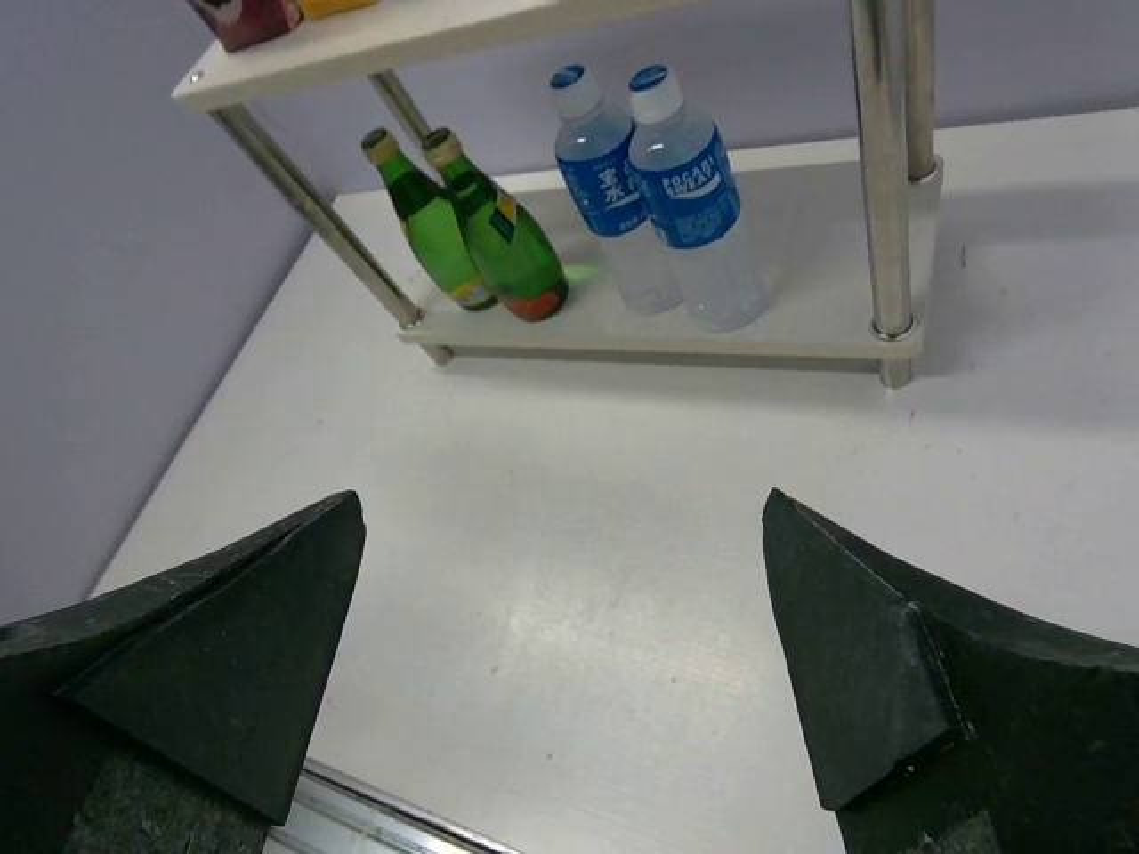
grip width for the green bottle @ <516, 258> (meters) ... 0.053
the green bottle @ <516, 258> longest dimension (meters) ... 0.184
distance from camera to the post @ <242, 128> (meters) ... 0.534
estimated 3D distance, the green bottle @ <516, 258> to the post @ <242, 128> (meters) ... 0.231
